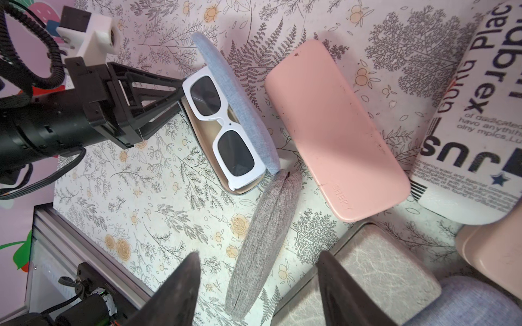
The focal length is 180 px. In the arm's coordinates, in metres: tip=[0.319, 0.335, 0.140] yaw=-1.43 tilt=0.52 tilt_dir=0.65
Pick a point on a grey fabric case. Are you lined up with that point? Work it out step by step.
Grey fabric case: at (263, 234)
Where the gripper would land: (285, 212)
Gap right in the picture ~ -0.022 m
Gap up in the picture ~ -0.022 m
Picture right, in the arm's axes = (cos(yaw), sin(yaw)) = (cos(-1.43), sin(-1.43)) = (0.140, -0.990)
Picture up, in the arm's axes = (-sin(yaw), cos(yaw)) = (0.990, 0.140)
Move = gap right * picture right + gap up * picture up = -0.022 * (0.140, -0.990) + (-0.022) * (0.990, 0.140) = (-0.025, 0.019) m
Target = tip + move = (0.319, 0.335) + (-0.025, 0.019) = (0.294, 0.354) m
Distance to move = sqrt((-0.025)**2 + 0.019**2) = 0.031 m
Lined up (within 0.02 m)? 0.031 >= 0.02, so no
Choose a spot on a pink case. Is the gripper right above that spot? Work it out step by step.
Pink case: at (336, 127)
Where the gripper would land: (285, 212)
Gap right in the picture ~ 0.048 m
Gap up in the picture ~ 0.081 m
Picture right, in the arm's axes = (cos(yaw), sin(yaw)) = (cos(-1.43), sin(-1.43)) = (0.140, -0.990)
Picture up, in the arm's axes = (-sin(yaw), cos(yaw)) = (0.990, 0.140)
Move = gap right * picture right + gap up * picture up = 0.048 * (0.140, -0.990) + 0.081 * (0.990, 0.140) = (0.087, -0.036) m
Target = tip + move = (0.319, 0.335) + (0.087, -0.036) = (0.406, 0.299) m
Distance to move = sqrt(0.087**2 + (-0.036)**2) = 0.094 m
Lined up (within 0.02 m)? 0.094 >= 0.02, so no
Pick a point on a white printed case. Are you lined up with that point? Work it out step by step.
White printed case: at (475, 113)
Where the gripper would land: (285, 212)
Gap right in the picture ~ 0.145 m
Gap up in the picture ~ 0.085 m
Picture right, in the arm's axes = (cos(yaw), sin(yaw)) = (cos(-1.43), sin(-1.43)) = (0.140, -0.990)
Picture up, in the arm's axes = (-sin(yaw), cos(yaw)) = (0.990, 0.140)
Move = gap right * picture right + gap up * picture up = 0.145 * (0.140, -0.990) + 0.085 * (0.990, 0.140) = (0.104, -0.132) m
Target = tip + move = (0.319, 0.335) + (0.104, -0.132) = (0.423, 0.203) m
Distance to move = sqrt(0.104**2 + (-0.132)**2) = 0.168 m
Lined up (within 0.02 m)? 0.168 >= 0.02, so no
